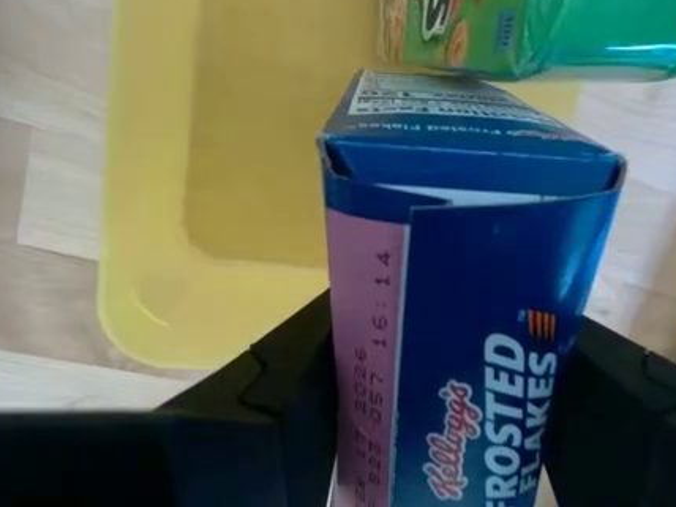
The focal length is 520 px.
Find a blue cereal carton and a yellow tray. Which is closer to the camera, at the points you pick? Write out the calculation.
Blue cereal carton: at (469, 319), depth ≈ 6.8 cm
Yellow tray: at (226, 177), depth ≈ 20.4 cm
Comparison: 6.8 < 20.4
Answer: blue cereal carton
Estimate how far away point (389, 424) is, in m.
0.076
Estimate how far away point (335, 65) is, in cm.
19.8
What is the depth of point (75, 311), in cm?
21.0
